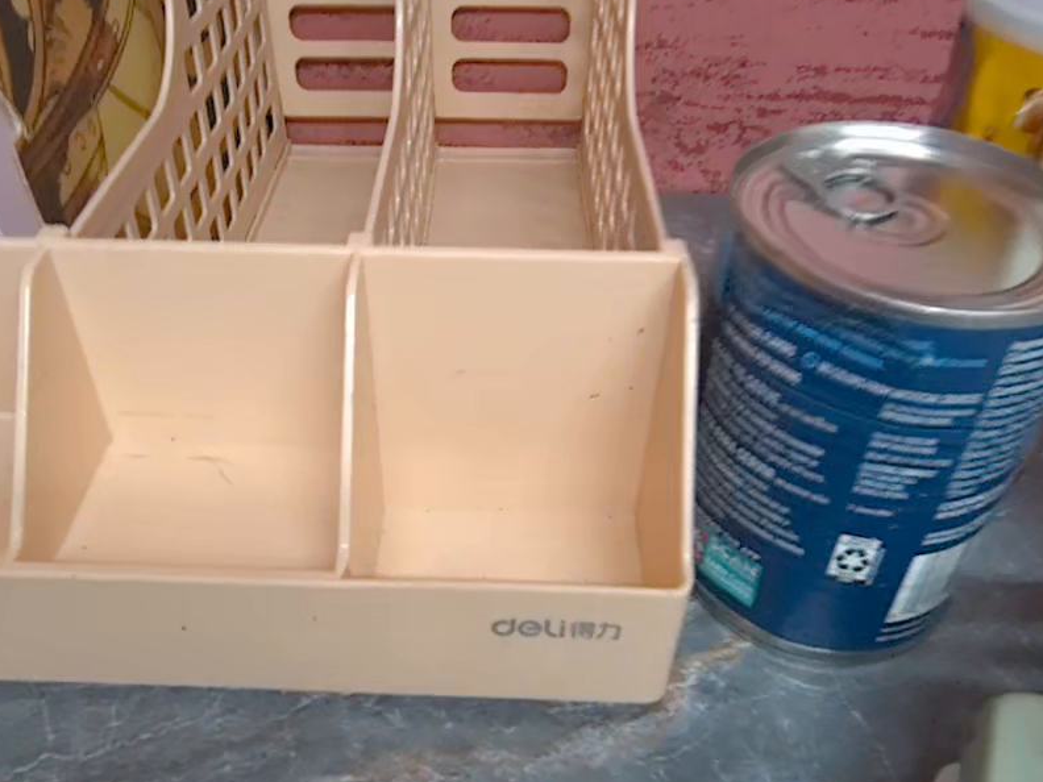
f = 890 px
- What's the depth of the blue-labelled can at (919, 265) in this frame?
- 19.6 centimeters.
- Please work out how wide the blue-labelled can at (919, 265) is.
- 7.5 centimeters.
